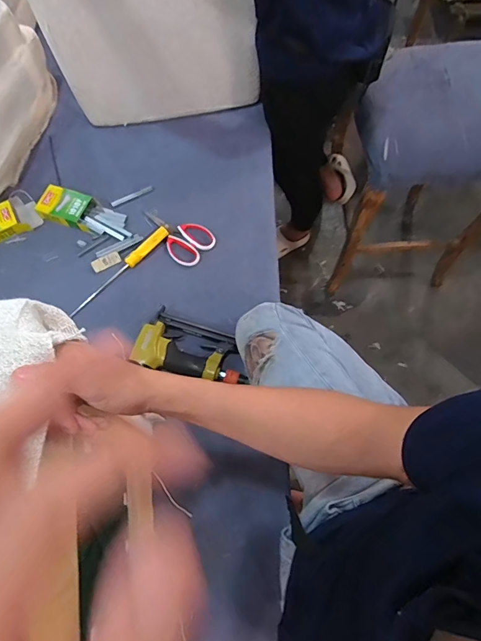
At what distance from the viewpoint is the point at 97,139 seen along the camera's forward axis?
0.995 m

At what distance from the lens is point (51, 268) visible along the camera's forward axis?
861 millimetres

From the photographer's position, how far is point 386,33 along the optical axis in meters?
0.840

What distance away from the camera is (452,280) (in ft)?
5.595

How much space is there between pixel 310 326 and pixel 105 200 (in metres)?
0.571

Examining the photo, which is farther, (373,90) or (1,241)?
(373,90)

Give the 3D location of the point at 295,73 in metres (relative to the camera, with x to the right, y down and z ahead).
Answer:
(0.118, -0.533, 0.872)

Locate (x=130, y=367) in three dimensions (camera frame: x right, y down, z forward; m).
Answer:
(-0.098, 0.042, 0.350)

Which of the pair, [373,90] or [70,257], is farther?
[373,90]

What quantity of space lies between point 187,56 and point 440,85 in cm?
68.6

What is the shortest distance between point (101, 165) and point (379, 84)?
0.770 m

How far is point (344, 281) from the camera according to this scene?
1.624 m

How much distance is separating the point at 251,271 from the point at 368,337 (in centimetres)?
89.4

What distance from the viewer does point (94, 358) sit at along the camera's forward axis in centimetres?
33.6

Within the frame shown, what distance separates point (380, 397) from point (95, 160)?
841mm

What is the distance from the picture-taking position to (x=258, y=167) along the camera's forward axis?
94.8 centimetres

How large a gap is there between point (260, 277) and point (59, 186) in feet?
1.687

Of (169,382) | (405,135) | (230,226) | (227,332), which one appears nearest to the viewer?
(169,382)

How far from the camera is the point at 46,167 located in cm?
96.0

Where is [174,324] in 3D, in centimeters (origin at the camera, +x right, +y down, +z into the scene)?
(-13.0, 0.9, 78.0)

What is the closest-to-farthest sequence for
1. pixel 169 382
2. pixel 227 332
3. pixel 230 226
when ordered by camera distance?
pixel 169 382, pixel 227 332, pixel 230 226

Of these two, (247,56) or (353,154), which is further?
(353,154)

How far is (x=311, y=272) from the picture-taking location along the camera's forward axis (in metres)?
1.600
